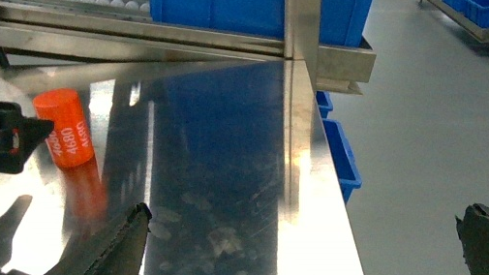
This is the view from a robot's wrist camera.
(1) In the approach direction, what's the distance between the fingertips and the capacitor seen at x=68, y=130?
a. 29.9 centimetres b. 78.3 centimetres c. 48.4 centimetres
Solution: a.
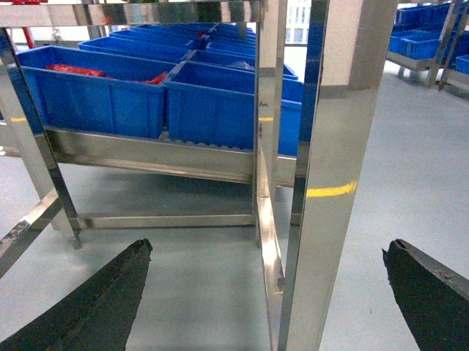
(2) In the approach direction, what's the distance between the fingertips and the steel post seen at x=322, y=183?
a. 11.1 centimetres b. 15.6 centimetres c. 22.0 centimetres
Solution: a.
